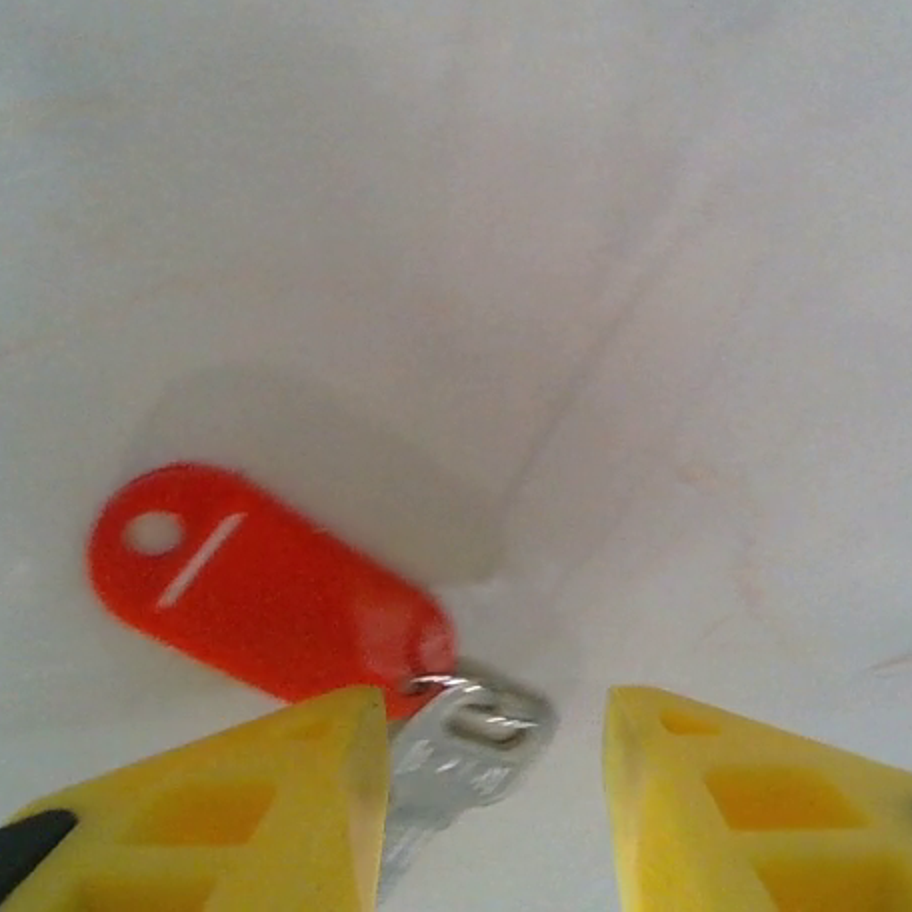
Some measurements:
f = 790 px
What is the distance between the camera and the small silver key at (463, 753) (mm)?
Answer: About 116 mm.
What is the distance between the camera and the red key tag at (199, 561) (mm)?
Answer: About 91 mm.
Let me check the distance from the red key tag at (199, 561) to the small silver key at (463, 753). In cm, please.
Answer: About 5.1 cm.
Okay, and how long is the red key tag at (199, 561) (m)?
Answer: About 0.047 m.
